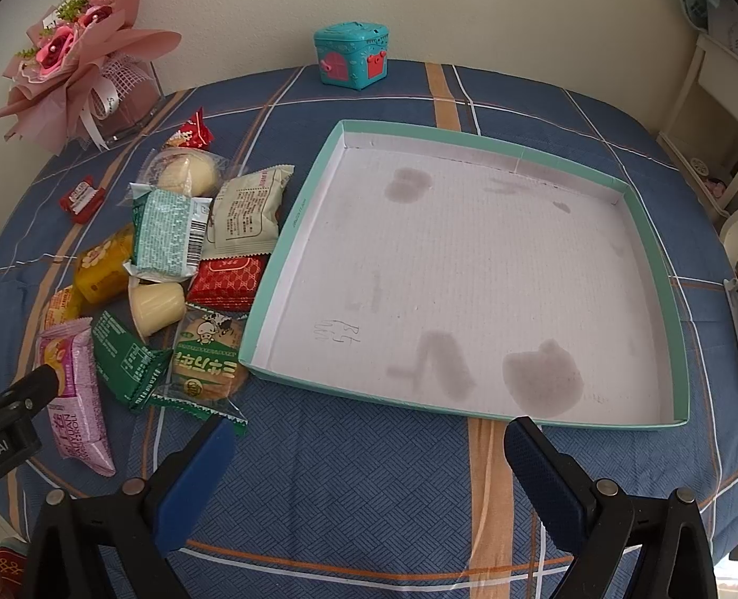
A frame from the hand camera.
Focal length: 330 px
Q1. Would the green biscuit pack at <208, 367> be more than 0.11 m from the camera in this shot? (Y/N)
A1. Y.

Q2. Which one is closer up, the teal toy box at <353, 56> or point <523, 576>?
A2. Point <523, 576>.

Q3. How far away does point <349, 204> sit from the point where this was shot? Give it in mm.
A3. 247 mm.

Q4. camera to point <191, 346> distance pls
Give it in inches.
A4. 6.9 in.

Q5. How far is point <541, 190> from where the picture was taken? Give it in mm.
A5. 258 mm.

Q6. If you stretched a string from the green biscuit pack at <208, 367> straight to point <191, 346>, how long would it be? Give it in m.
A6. 0.020 m.

